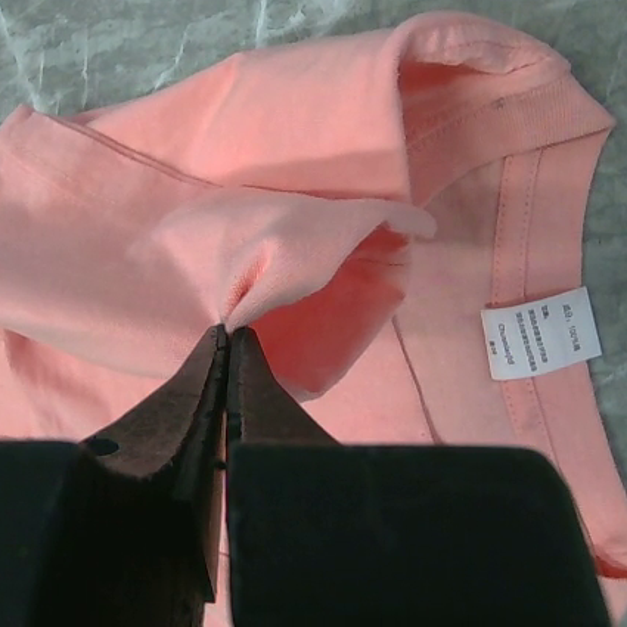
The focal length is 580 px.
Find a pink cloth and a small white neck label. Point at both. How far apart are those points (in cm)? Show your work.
Pink cloth: pixel (9, 281), depth ≈ 23.0 cm
Small white neck label: pixel (537, 338), depth ≈ 19.8 cm
Difference across the image ≈ 19.5 cm
Depth difference = 23.0 - 19.8 = 3.2 cm
Distance = sqrt(difference across the image^2 + depth difference^2) = sqrt(19.5^2 + 3.2^2) = 19.8 cm
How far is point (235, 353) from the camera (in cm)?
12.4
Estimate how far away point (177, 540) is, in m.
0.06
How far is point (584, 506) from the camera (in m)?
0.20
